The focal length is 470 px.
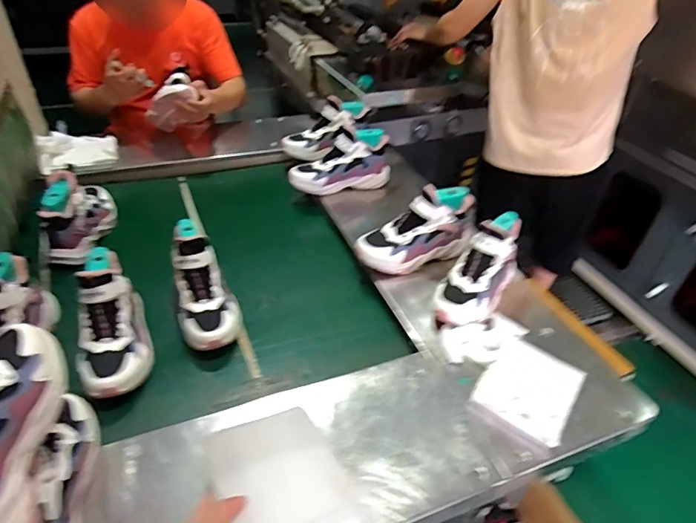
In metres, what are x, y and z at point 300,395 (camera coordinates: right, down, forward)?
(-0.072, 0.201, 0.704)

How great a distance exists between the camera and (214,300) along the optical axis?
32.39 inches

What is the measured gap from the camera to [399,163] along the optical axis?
161.3 centimetres

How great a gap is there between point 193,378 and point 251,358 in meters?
0.099

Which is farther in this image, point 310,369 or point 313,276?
point 313,276

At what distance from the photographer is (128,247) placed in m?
1.382

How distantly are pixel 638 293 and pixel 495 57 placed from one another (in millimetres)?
1076

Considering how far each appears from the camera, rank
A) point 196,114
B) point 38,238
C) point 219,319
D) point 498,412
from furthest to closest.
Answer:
point 196,114 > point 38,238 > point 219,319 > point 498,412

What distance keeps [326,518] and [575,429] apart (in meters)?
0.419

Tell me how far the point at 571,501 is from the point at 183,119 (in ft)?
6.178

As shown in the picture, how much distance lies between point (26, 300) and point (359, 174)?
0.734 metres

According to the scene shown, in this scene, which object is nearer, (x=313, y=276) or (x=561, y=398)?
(x=561, y=398)

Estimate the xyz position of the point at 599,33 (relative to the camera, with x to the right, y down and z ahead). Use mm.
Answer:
(585, -532, 1094)

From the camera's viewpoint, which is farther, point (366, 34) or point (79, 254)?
point (366, 34)

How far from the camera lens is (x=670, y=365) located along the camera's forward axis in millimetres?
1745

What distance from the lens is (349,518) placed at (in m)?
0.473

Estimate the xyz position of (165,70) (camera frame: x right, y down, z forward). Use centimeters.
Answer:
(-54.6, -57.1, 140.8)

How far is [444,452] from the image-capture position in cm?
67.4

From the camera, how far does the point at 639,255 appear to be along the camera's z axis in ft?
5.682

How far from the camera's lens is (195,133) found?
133.6 centimetres

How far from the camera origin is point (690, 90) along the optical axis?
1372mm

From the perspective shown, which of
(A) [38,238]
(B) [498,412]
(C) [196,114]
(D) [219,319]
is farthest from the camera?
(C) [196,114]

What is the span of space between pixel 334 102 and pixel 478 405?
0.856 m
